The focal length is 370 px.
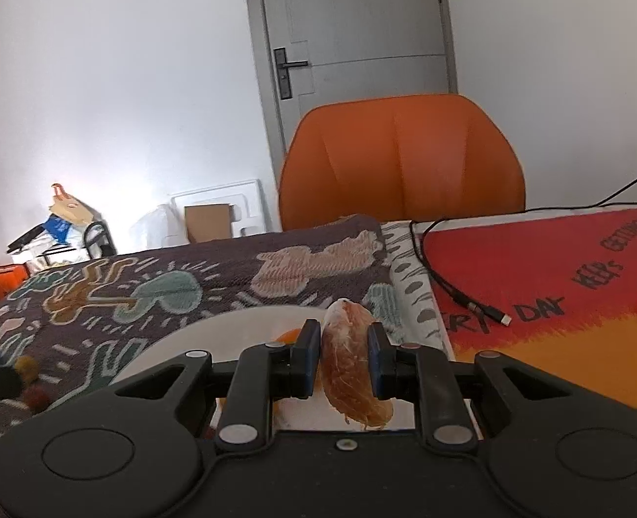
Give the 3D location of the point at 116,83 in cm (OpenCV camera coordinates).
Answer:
(-103.4, -85.4, 148.0)

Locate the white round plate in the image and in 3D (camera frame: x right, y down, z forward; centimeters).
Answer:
[219,326], at (-7.5, 5.1, 26.7)

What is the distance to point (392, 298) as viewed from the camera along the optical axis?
30.7 centimetres

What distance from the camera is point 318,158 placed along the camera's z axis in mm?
682

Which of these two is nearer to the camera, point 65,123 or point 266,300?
point 266,300

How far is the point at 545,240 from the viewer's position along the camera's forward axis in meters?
0.38

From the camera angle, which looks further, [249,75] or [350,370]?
[249,75]

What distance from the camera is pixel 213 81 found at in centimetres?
148.8

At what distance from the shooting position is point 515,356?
9.41 inches

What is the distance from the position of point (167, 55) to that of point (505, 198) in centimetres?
158.8

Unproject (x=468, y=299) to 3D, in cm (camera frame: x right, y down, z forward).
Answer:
(13.1, 3.6, 30.1)

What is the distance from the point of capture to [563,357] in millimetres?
222

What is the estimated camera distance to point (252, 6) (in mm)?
1319

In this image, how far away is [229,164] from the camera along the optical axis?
166.0cm

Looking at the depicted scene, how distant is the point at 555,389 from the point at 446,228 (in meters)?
0.40

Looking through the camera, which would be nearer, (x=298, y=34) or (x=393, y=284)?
(x=393, y=284)

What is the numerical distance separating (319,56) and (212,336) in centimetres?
149.9

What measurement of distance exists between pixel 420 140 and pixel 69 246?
1.76m
